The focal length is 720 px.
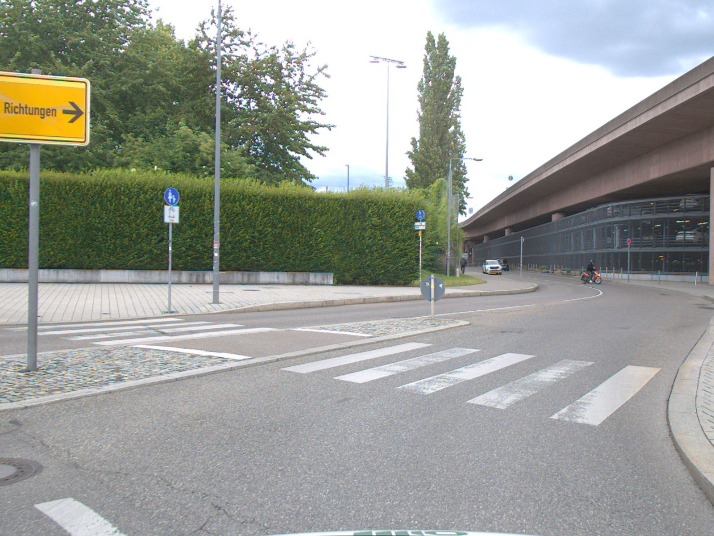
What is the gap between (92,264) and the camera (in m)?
27.3

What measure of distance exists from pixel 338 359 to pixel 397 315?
27.6ft

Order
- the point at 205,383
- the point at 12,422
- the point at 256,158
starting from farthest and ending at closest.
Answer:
the point at 256,158, the point at 205,383, the point at 12,422

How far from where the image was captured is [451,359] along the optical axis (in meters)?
10.9

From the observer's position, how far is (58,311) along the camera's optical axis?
56.3 feet

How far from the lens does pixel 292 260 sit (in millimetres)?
29838

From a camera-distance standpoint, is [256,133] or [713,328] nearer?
[713,328]

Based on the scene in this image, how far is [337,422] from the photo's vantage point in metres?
6.88

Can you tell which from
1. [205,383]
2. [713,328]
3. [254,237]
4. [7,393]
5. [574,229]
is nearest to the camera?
[7,393]

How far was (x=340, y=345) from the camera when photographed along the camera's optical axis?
12170mm

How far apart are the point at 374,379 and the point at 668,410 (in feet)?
11.2

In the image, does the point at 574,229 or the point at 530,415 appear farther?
the point at 574,229

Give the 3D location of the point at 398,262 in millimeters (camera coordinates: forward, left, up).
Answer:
(31644, -1821, 235)

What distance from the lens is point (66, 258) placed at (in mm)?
26990

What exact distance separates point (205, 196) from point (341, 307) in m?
9.81

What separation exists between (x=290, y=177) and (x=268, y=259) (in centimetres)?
541

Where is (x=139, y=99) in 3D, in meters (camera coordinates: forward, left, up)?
(33.17, 9.96, 7.33)

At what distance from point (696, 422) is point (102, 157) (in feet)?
93.8

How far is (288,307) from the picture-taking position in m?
20.5

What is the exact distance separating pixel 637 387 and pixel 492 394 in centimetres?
197

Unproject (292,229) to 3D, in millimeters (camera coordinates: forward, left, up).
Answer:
(29779, 2669, 1493)

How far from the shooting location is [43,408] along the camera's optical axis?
23.6ft

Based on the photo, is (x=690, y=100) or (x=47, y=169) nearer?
(x=47, y=169)
